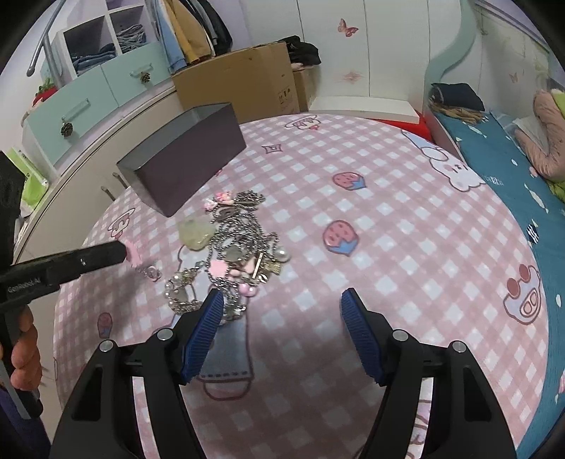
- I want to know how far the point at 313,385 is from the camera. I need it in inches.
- Close to 4.0in.
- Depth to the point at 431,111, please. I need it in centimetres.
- I'd say 91.1cm.
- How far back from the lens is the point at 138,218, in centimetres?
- Estimated at 23.1cm.
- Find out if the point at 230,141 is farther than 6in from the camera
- Yep.
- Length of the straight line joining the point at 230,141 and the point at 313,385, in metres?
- 0.264m or so.
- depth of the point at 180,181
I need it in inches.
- I'd say 8.3in.
